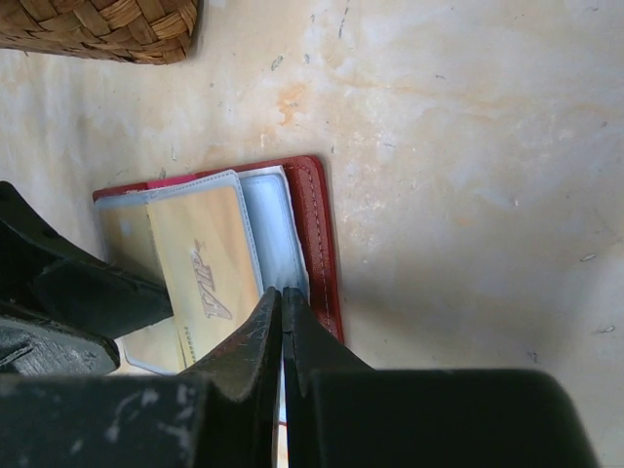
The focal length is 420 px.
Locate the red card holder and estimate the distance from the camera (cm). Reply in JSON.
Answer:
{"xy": [320, 234], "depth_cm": 14.2}

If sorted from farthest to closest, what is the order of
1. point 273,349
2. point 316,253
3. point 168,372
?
point 168,372
point 316,253
point 273,349

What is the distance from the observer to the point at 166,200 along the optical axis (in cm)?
17.7

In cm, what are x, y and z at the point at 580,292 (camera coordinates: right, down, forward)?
(6.4, 1.4, 10.1)

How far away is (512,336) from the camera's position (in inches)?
4.45

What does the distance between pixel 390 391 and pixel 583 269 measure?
0.09 m

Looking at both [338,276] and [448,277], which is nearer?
[448,277]

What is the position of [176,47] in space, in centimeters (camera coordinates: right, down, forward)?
(-5.1, -7.1, 15.8)

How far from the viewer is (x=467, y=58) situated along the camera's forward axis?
0.11 meters

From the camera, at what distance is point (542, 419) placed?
0.03 meters

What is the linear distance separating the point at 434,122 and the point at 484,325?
0.06 meters

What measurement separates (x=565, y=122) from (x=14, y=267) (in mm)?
238

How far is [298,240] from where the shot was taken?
14.4 centimetres

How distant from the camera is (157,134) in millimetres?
194

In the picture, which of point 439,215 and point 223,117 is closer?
point 439,215

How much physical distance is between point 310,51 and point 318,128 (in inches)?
0.95

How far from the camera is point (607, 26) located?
0.293ft

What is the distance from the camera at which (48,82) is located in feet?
0.83
